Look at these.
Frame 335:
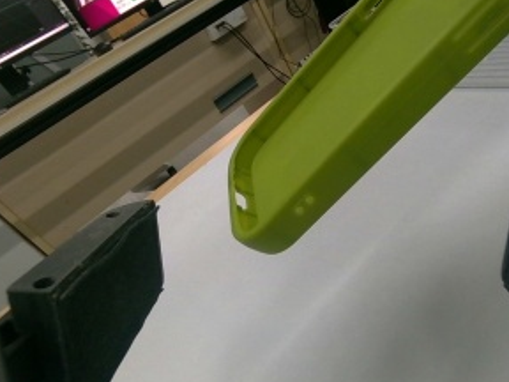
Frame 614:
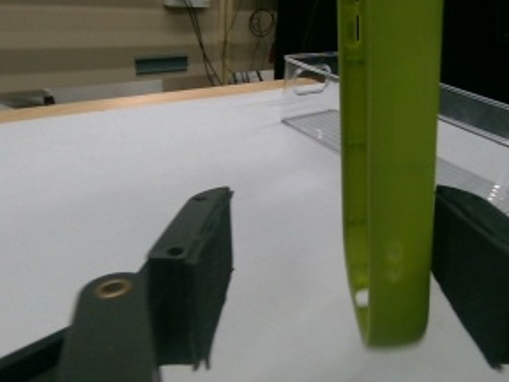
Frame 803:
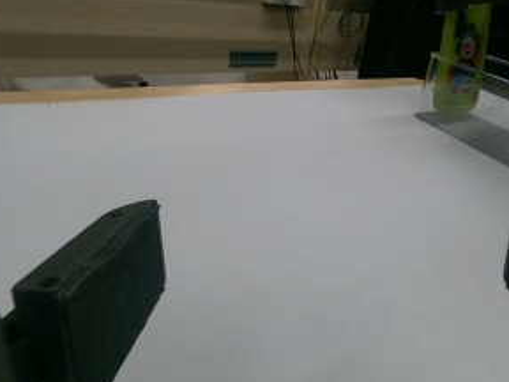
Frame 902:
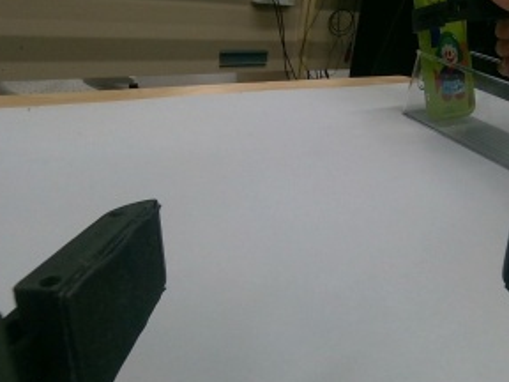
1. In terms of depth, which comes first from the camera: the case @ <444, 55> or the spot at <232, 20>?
the case @ <444, 55>
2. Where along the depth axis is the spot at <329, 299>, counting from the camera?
7.5 inches
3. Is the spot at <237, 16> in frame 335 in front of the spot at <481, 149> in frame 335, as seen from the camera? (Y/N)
N
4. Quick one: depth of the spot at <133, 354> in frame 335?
10.3 inches
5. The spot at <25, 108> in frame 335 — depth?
49.7 inches
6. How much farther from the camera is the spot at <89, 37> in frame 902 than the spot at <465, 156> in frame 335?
41.9 inches
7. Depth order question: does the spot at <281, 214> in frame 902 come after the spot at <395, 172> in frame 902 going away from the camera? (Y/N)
N
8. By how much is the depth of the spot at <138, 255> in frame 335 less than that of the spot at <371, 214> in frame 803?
6.8 inches
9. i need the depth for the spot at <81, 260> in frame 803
2.7 inches
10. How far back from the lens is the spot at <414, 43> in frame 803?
52.0 inches
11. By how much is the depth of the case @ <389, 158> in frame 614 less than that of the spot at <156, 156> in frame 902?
9.4 inches
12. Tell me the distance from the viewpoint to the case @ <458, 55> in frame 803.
16.0 inches
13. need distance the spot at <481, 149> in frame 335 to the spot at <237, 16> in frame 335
56.3 inches
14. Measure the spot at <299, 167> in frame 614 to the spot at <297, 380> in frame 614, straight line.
8.4 inches
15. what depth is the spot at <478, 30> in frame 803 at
15.7 inches
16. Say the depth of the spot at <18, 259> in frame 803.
7.9 inches
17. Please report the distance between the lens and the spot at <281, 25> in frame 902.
61.6 inches
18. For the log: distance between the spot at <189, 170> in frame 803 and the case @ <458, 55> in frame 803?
12.9 inches
